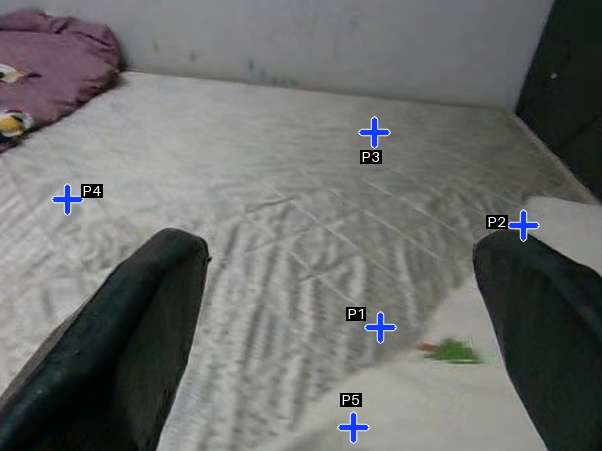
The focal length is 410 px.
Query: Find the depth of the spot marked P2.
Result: around 59.1cm
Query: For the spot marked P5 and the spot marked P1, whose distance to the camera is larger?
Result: the spot marked P1
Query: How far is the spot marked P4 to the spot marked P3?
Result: around 69.4cm
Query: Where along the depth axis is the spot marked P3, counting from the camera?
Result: around 104.1cm
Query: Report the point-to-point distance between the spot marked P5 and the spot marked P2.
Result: around 42.1cm
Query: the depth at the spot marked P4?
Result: around 72.1cm
